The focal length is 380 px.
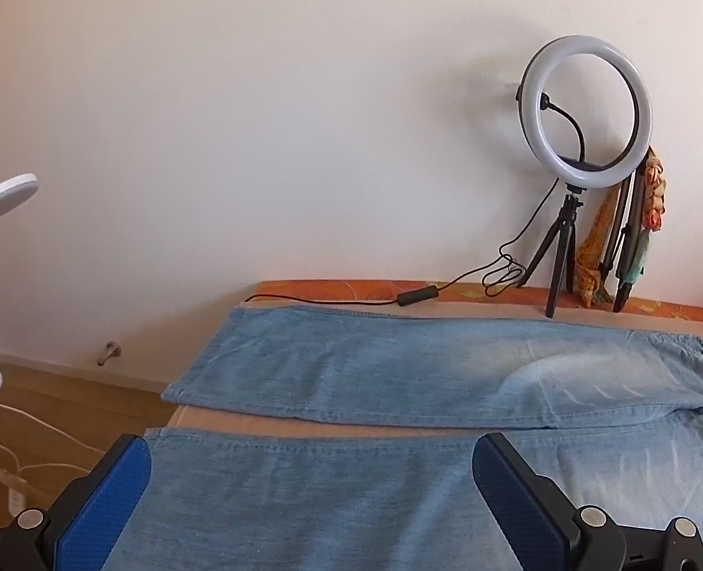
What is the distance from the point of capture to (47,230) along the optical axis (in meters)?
0.748

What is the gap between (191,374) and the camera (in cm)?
48.2

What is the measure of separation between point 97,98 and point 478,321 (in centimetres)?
83.9

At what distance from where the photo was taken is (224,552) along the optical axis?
0.835ft

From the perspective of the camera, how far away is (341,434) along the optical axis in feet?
1.273

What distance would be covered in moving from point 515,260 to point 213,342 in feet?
1.806

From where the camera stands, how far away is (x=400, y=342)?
0.536 metres

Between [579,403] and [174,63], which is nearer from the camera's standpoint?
[579,403]

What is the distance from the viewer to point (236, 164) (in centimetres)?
65.5

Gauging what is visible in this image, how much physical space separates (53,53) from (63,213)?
1.313ft

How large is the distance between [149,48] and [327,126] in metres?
0.383

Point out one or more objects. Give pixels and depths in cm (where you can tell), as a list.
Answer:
- orange bed (680,310)
- jeans (444,403): 42.7 cm

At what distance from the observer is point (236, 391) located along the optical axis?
45.0 cm

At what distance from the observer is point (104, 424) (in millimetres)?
815

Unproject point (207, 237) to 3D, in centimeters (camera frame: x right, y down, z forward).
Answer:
(-28.5, -10.0, 72.7)

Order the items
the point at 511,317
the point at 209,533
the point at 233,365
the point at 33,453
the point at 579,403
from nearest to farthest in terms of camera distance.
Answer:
the point at 209,533, the point at 579,403, the point at 233,365, the point at 511,317, the point at 33,453

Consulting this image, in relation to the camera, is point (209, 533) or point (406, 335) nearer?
point (209, 533)

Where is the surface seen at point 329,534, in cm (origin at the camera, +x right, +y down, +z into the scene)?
(-1.5, 20.9, 27.6)
